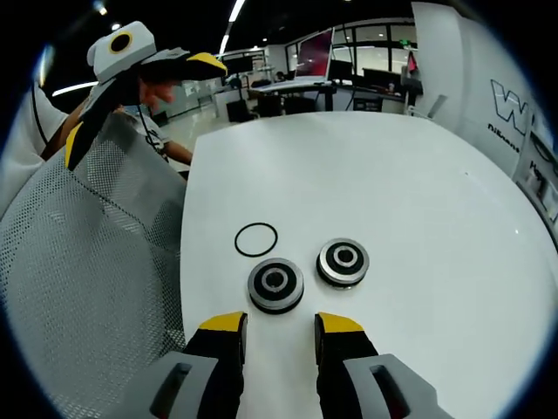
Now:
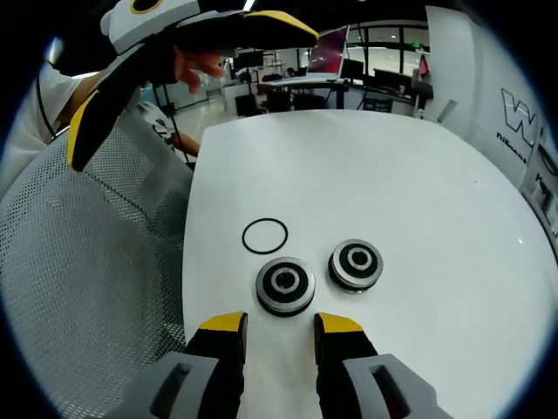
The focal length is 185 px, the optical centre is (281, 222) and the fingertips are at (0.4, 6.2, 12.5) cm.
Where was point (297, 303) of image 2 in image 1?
[287, 301]
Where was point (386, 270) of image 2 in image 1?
[373, 266]
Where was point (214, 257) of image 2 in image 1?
[208, 261]
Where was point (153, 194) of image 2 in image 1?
[149, 204]
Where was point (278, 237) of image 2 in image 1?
[268, 240]
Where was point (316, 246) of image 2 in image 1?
[305, 247]
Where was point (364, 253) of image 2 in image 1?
[350, 251]
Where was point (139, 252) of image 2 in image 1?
[138, 261]
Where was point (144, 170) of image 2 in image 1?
[139, 181]
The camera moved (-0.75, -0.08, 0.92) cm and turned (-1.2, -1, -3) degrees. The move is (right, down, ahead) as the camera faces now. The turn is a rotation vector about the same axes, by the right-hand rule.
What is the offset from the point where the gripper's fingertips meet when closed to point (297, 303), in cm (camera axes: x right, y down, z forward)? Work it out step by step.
Same point in image 1: (287, 301)
Lens distortion: too large to triangulate
Depth by eye ≈ 11.3 cm
Right of the camera ≈ 1.1 cm
Down from the camera ≈ 5.4 cm
From the fingertips = (right, down, depth) - fingertips = (1.1, 5.4, 11.3) - (0.4, 6.2, 12.5) = (0.7, -0.8, -1.2) cm
Is that point where the fingertips would close? yes
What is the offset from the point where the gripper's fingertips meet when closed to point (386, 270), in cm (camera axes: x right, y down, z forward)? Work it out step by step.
Same point in image 1: (373, 266)
Lens distortion: too large to triangulate
Depth by eye ≈ 14.1 cm
Right of the camera ≈ 9.4 cm
Down from the camera ≈ 4.3 cm
From the fingertips = (right, down, depth) - fingertips = (9.4, 4.3, 14.1) - (0.4, 6.2, 12.5) = (9.0, -1.9, 1.6) cm
Is that point where the fingertips would close? no
